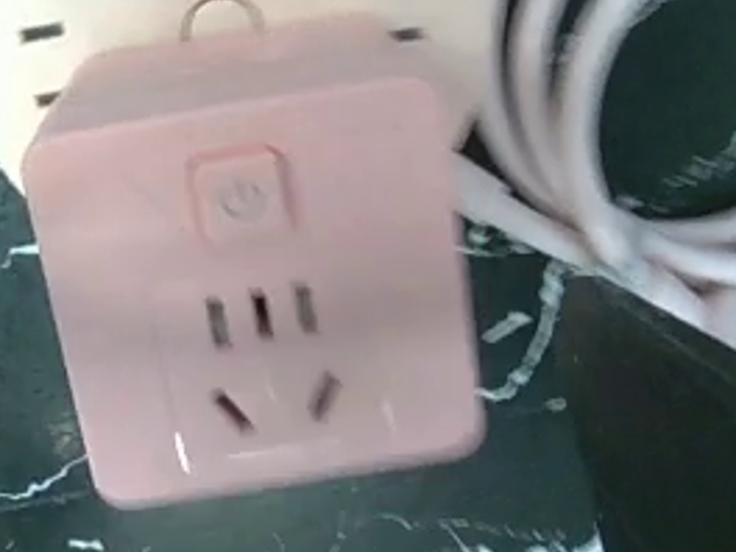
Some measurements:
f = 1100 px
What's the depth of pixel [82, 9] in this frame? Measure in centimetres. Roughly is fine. 19 centimetres.
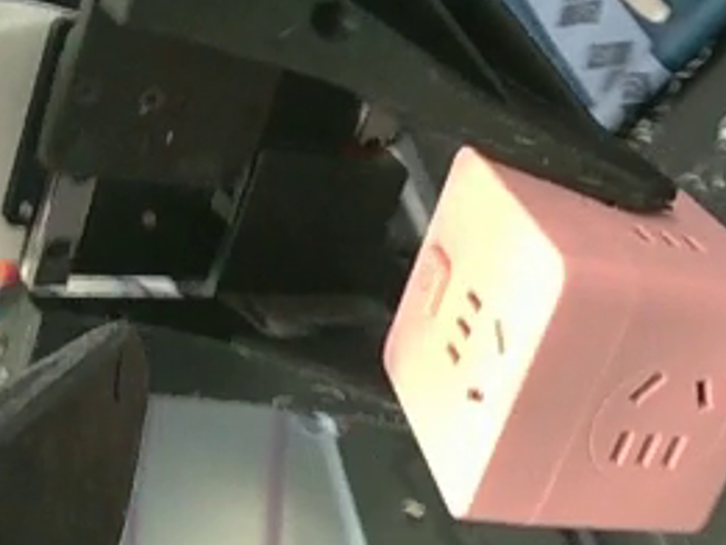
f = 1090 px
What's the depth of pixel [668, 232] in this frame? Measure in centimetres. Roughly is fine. 22 centimetres.
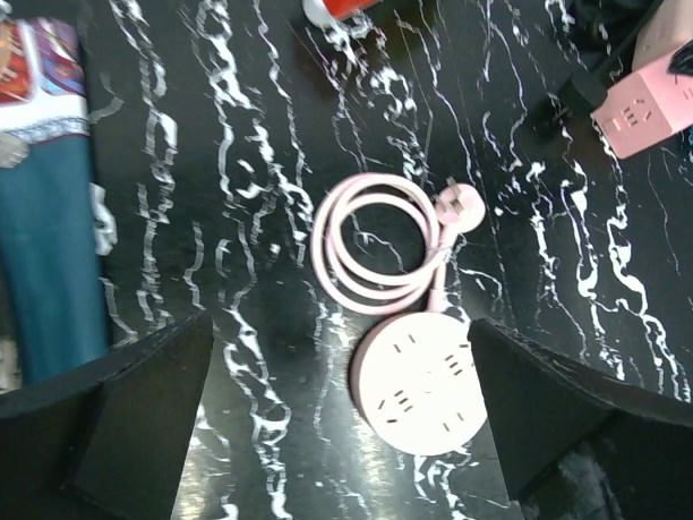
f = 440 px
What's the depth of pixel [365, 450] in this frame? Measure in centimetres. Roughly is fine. 33 centimetres.
